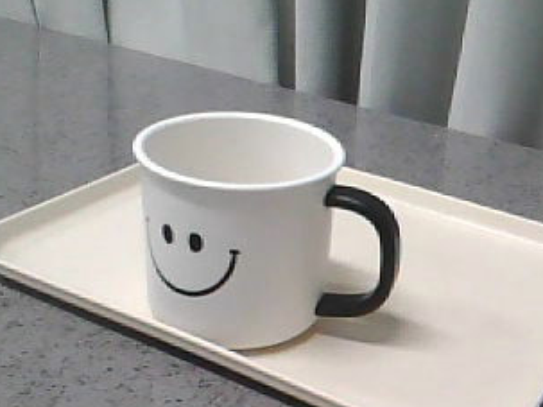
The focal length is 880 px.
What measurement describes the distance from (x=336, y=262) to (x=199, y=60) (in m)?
0.395

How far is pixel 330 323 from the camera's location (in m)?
0.432

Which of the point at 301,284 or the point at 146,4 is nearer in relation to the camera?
the point at 301,284

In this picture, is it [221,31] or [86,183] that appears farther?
[221,31]

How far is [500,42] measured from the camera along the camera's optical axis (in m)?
0.671

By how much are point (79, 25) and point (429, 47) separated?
362 mm

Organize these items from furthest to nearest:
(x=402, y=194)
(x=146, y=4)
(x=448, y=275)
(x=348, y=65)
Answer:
1. (x=146, y=4)
2. (x=348, y=65)
3. (x=402, y=194)
4. (x=448, y=275)

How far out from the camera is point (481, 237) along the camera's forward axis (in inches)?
20.60

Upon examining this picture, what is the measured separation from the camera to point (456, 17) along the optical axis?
0.719m

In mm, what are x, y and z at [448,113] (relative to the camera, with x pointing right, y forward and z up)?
(150, 741, 76)

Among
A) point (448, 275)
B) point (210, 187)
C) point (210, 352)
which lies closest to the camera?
point (210, 187)

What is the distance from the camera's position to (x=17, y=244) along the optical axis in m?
0.497

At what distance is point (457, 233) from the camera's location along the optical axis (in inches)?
20.77

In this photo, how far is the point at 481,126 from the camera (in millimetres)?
704

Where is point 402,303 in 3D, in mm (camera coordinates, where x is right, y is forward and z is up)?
(68, 450, -52)

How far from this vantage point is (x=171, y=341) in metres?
0.403

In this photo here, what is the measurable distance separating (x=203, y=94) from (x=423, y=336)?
39.3cm

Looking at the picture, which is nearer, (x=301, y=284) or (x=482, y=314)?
(x=301, y=284)

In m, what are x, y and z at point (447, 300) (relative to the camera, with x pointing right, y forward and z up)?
(0.092, 0.455, -0.051)

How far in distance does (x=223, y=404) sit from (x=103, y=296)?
0.105m

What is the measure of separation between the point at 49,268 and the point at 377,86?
0.365 metres

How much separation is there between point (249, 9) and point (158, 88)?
10.6 centimetres

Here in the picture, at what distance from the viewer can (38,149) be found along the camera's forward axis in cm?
63.5
